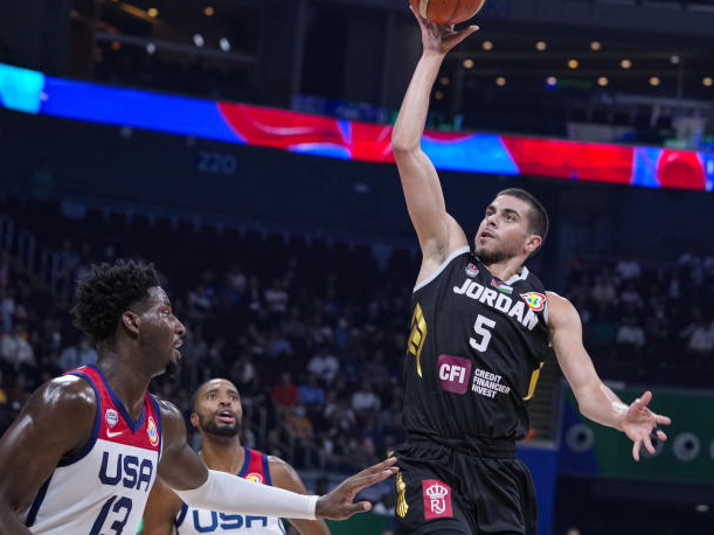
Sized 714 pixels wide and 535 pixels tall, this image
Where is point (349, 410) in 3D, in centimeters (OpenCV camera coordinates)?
(-13, 271, 2590)

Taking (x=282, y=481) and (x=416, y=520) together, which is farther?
(x=282, y=481)

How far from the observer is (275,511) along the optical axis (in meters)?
5.11

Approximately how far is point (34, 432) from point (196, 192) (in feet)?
92.9

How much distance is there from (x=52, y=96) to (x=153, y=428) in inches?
951

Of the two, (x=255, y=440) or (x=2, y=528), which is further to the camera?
(x=255, y=440)

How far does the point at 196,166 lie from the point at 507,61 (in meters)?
8.56

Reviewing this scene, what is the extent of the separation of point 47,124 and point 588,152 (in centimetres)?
1222

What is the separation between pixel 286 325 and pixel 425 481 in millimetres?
22767

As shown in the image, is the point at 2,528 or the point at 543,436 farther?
the point at 543,436

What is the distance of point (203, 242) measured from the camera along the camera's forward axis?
3008 cm

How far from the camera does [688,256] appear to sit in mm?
32707

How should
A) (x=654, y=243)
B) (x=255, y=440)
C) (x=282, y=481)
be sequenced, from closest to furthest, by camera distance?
1. (x=282, y=481)
2. (x=255, y=440)
3. (x=654, y=243)

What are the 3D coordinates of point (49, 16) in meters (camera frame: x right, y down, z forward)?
(-6.66, -5.43, 29.81)

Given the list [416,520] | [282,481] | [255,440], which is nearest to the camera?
[416,520]

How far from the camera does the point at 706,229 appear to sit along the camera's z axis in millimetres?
33432

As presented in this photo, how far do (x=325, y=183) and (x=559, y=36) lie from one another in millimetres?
6612

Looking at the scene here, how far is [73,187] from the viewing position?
31.0 meters

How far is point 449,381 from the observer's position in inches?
216

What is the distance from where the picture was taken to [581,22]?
31.7m

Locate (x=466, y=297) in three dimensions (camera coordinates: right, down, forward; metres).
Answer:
(0.45, 0.12, 5.62)

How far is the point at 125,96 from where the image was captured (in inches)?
1123

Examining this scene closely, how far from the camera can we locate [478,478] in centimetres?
540
